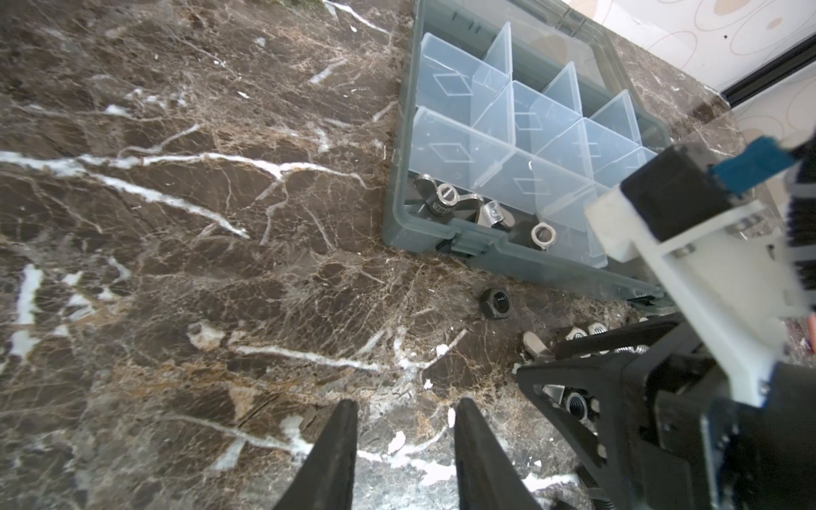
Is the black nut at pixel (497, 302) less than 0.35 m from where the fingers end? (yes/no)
Yes

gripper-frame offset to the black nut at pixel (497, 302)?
Move 0.072 m right, 0.040 m down and 0.116 m forward.

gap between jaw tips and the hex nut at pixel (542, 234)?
Close to 0.193 m.

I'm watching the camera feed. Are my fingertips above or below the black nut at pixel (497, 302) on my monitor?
The fingertips appear below the black nut at pixel (497, 302) in the picture.

